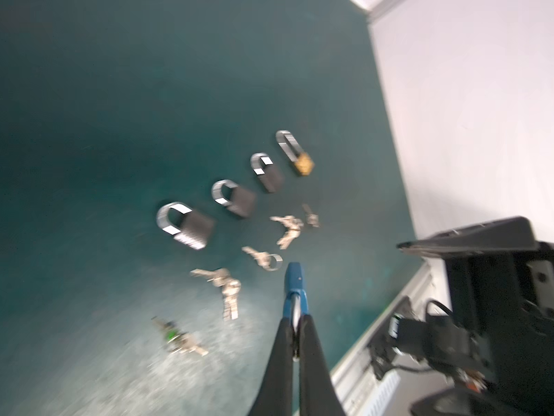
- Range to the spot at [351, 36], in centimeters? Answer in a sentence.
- Seen from the camera, the spot at [351, 36] lies at a depth of 56.6cm.
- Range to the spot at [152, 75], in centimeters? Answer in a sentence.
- Seen from the camera, the spot at [152, 75] lies at a depth of 24.8cm.
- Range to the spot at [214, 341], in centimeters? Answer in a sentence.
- Seen from the camera, the spot at [214, 341] lies at a depth of 25.3cm.
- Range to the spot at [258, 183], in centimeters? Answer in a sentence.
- Seen from the camera, the spot at [258, 183] lies at a depth of 31.6cm.
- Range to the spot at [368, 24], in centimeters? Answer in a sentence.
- Seen from the camera, the spot at [368, 24] lies at a depth of 65.2cm.
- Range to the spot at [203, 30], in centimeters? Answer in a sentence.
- Seen from the camera, the spot at [203, 30] lies at a depth of 29.2cm.
